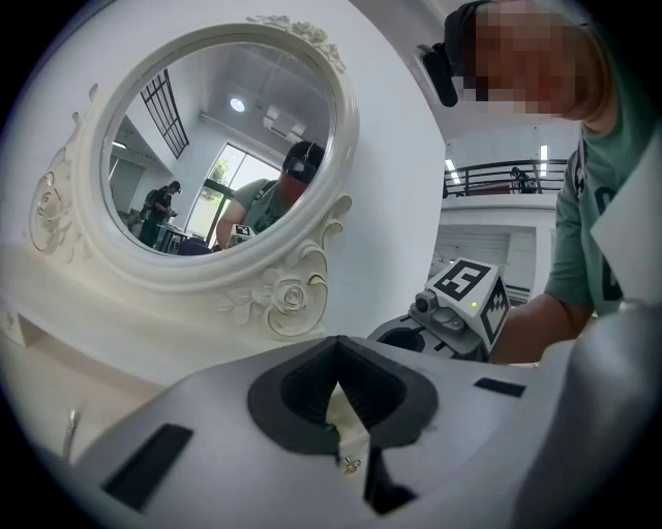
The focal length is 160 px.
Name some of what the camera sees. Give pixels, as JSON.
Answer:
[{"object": "small gold knob", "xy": [352, 466]}, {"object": "oval mirror", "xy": [217, 144]}]

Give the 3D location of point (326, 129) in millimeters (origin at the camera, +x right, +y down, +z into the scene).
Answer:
(-15, -311, 298)

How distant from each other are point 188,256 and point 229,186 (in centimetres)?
13.4

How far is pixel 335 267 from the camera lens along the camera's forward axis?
35.0cm

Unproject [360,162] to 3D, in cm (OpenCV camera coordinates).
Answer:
(6.9, -25.2, 34.8)

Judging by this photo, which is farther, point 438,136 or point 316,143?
point 438,136

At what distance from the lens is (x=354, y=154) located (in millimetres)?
315

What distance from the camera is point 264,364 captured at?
63 mm

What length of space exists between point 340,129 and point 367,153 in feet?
0.33

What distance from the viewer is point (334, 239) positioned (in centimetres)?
33.8

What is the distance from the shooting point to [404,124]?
451 millimetres

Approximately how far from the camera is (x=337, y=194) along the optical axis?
0.29m

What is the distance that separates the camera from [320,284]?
0.31 meters

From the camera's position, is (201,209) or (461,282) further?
(201,209)

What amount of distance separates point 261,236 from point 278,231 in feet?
0.09

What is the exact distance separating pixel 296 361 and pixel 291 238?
21.2 cm

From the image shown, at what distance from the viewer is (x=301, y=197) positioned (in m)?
0.26

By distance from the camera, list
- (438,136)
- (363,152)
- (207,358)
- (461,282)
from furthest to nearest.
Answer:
(438,136)
(363,152)
(207,358)
(461,282)
